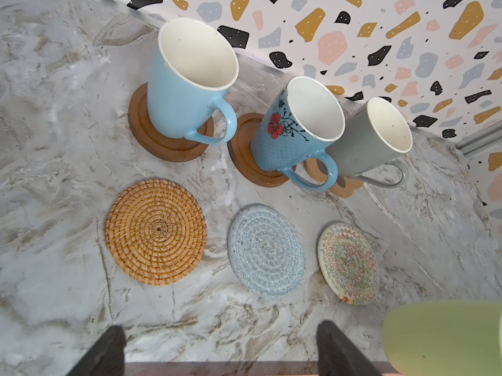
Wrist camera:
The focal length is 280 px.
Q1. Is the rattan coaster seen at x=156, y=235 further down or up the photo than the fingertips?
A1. up

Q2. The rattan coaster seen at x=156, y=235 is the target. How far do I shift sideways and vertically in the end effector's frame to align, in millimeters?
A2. left 63 / down 91

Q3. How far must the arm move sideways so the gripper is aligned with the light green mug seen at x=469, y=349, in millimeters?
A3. right 199

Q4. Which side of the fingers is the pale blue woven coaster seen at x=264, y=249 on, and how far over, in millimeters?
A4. right 58

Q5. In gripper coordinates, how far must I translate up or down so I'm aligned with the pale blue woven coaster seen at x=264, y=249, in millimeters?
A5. down 132

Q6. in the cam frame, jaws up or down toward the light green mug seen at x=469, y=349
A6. down

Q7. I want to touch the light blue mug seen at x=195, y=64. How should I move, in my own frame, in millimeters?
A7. left 22 / up 58 / forward 274

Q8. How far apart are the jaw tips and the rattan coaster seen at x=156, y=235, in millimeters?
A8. 211

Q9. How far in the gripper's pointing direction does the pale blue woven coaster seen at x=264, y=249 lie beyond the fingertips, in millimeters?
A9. 208

